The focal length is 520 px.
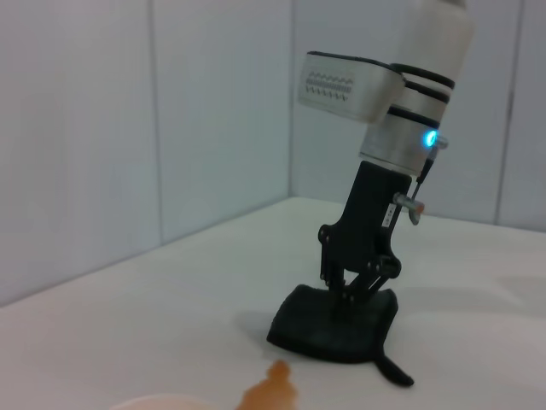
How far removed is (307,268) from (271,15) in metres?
0.48

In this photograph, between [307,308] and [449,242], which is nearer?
[307,308]

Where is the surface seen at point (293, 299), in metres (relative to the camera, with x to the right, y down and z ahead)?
(0.025, 0.090, 0.507)

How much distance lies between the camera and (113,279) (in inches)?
24.76

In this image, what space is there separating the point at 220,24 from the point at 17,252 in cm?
44.6

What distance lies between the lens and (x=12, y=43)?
0.52m

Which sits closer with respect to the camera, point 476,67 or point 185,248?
point 185,248

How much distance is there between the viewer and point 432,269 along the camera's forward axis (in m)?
0.69

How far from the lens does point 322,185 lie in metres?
1.04

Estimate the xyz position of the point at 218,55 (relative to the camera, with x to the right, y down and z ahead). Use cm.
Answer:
(-7.5, -23.2, 80.0)

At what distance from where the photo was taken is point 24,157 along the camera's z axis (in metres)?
0.55

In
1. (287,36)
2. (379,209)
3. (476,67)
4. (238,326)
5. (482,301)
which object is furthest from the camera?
(287,36)

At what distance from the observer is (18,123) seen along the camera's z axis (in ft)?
1.76

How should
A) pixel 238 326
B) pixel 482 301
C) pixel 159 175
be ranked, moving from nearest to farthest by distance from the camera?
1. pixel 238 326
2. pixel 482 301
3. pixel 159 175

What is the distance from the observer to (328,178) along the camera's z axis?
103.3 centimetres

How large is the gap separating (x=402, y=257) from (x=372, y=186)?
1.038ft

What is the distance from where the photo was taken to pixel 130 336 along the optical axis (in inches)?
19.55

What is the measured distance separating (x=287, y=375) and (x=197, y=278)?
232 mm

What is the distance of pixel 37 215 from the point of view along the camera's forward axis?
22.51 inches

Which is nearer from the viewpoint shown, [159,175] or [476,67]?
[159,175]

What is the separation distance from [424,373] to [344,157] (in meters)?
0.61

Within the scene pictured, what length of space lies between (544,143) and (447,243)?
0.770ft

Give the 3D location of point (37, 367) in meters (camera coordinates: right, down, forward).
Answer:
(-0.195, 0.136, 0.444)
